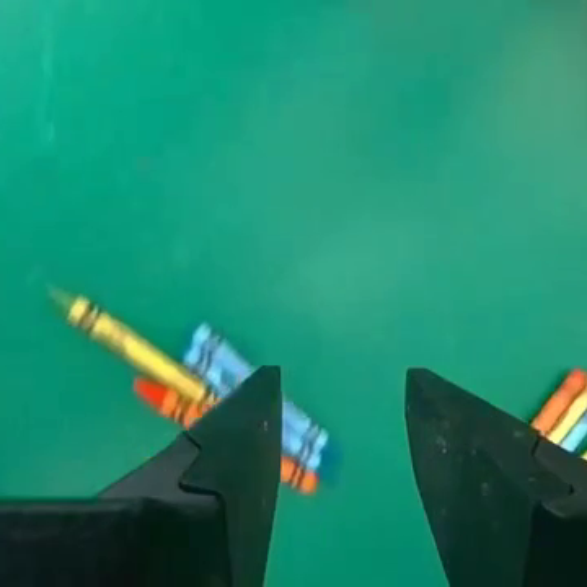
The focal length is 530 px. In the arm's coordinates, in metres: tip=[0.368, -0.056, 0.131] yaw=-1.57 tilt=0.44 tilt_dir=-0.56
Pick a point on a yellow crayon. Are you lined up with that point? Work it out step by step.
Yellow crayon: at (124, 341)
Spot straight below the gripper: (250, 347)
Error right in the image ≈ -0.054 m
Error up in the image ≈ 0.004 m
Image right, in the arm's axes = (cos(yaw), sin(yaw)) = (cos(-1.57), sin(-1.57)) = (0.001, -1.000)
Image up, in the arm's axes = (-sin(yaw), cos(yaw)) = (1.000, 0.001)
Move = error right · image right + error up · image up = -0.054 · (0.001, -1.000) + 0.004 · (1.000, 0.001) = (0.004, 0.054) m
Target = tip + move = (0.368, -0.056) + (0.004, 0.054) = (0.372, -0.002) m
Length of the move = √(0.004² + 0.054²) = 0.054 m
Lined up (within 0.02 m)? 0.054 ≥ 0.02, so no
